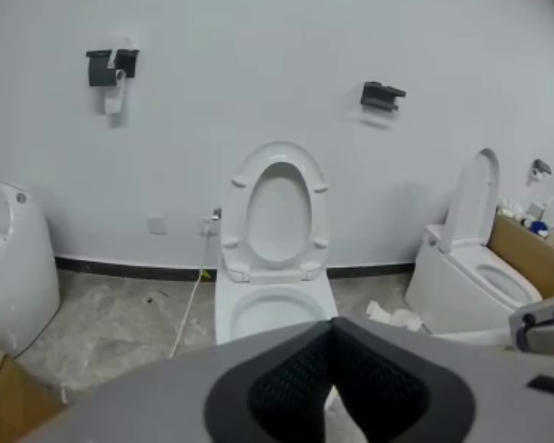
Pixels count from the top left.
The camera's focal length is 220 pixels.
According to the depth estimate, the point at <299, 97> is 84.7 centimeters from the camera.
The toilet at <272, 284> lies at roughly 74.7 centimeters from the camera.
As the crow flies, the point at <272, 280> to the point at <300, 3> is 105.1 centimeters.
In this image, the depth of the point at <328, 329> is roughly 9.6 centimeters.
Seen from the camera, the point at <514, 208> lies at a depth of 88.0 centimeters.
